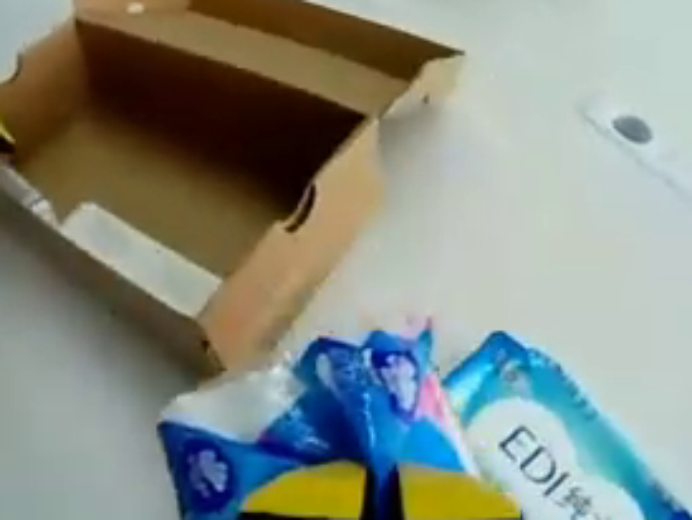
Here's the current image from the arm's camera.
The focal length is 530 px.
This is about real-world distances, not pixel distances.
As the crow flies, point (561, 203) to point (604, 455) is 20.1 cm.
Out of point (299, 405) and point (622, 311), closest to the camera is point (299, 405).
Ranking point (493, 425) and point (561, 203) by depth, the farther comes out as point (561, 203).
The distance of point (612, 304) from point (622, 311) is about 0.9 cm.
